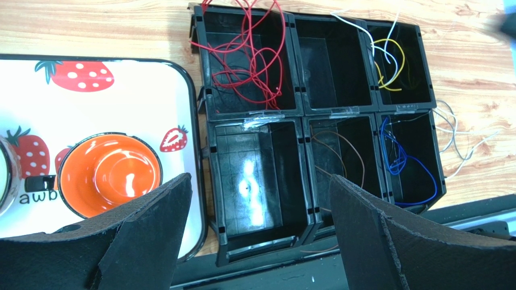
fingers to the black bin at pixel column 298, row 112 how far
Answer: The black bin at pixel column 298, row 112 is 19.4 cm away.
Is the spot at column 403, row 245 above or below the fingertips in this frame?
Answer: The spot at column 403, row 245 appears below the fingertips in the frame.
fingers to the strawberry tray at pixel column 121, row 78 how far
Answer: The strawberry tray at pixel column 121, row 78 is 28.3 cm away.
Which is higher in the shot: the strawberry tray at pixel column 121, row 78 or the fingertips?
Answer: In the shot, the strawberry tray at pixel column 121, row 78 appears higher than the fingertips.
